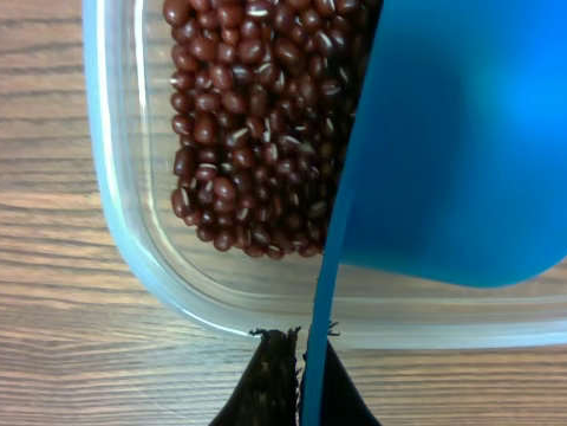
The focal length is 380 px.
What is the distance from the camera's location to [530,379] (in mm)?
190

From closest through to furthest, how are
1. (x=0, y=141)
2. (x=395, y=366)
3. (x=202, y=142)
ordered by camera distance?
(x=202, y=142) → (x=0, y=141) → (x=395, y=366)

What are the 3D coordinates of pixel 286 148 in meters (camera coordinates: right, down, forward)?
(0.001, -0.019, 0.114)

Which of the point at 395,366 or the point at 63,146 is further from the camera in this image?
the point at 395,366

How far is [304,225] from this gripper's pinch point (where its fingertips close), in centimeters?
4.2

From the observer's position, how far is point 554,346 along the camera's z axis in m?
0.18

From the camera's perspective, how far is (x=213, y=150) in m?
0.11

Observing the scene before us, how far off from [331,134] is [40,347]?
0.17 meters

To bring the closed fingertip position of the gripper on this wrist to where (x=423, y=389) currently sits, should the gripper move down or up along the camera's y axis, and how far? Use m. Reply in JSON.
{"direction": "down", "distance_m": 0.056}

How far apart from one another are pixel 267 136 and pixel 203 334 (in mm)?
113

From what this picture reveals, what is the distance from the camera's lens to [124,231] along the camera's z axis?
0.09 metres

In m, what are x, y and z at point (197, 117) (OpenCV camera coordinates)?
(-0.024, -0.027, 0.110)

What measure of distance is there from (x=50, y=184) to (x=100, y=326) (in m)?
0.07

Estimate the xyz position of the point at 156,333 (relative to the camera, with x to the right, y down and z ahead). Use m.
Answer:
(-0.060, 0.057, 0.185)

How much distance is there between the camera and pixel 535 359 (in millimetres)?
187

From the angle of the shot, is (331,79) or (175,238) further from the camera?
(175,238)

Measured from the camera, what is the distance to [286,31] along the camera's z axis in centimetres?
10.6

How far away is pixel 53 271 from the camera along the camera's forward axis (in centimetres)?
17.7

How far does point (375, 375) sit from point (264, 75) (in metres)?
0.15

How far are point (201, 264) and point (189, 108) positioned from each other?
0.08 metres

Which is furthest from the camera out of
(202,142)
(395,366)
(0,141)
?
(395,366)

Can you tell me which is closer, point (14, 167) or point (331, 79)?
point (331, 79)

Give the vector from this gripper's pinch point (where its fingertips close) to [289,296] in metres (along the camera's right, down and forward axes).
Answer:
(-0.002, 0.004, 0.084)

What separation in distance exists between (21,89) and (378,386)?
0.21 m

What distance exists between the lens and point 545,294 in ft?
0.58

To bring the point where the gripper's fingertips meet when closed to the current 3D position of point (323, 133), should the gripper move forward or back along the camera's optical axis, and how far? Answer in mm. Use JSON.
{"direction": "forward", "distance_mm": 20}

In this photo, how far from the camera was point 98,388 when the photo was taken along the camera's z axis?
19.5 centimetres
